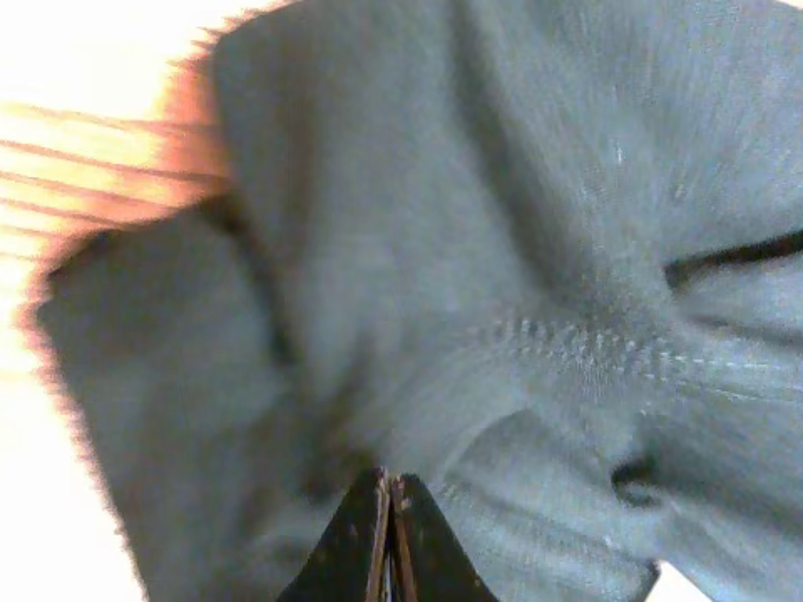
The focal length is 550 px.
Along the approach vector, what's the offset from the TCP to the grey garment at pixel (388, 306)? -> Looks like 3.2 centimetres.
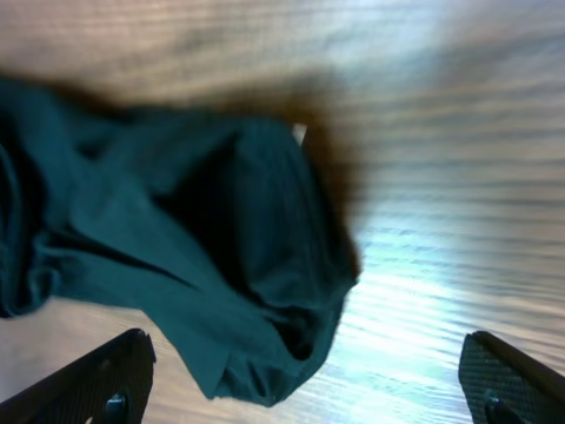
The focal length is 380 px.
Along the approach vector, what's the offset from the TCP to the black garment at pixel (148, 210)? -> Looks like 9.0 centimetres.
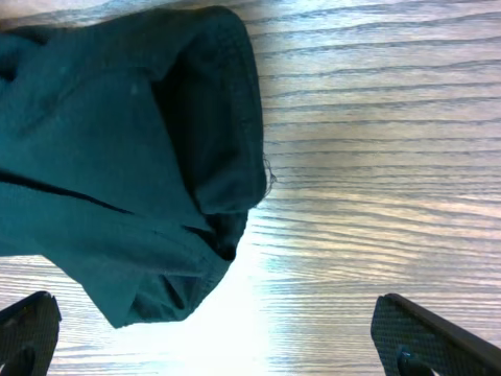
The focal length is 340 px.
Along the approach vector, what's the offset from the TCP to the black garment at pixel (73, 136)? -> Looks like 10.8 centimetres.
